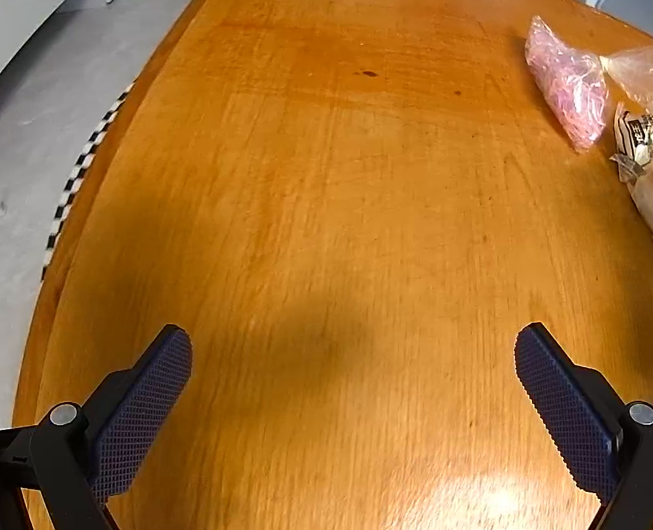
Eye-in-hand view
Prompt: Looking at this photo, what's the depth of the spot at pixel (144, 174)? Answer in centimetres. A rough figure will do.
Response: The estimated depth of the spot at pixel (144, 174) from the camera is 23 centimetres.

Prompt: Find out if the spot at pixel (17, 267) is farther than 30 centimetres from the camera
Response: yes

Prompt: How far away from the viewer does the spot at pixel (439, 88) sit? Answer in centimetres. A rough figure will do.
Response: The spot at pixel (439, 88) lies at roughly 28 centimetres from the camera.

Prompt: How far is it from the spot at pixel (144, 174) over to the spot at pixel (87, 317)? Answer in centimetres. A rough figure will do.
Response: The spot at pixel (87, 317) lies at a distance from the spot at pixel (144, 174) of about 10 centimetres.

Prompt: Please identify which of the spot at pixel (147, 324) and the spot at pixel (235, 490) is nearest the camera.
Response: Of the spot at pixel (147, 324) and the spot at pixel (235, 490), the camera is closer to the spot at pixel (235, 490).

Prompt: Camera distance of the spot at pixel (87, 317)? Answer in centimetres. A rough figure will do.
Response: The depth at the spot at pixel (87, 317) is 19 centimetres.

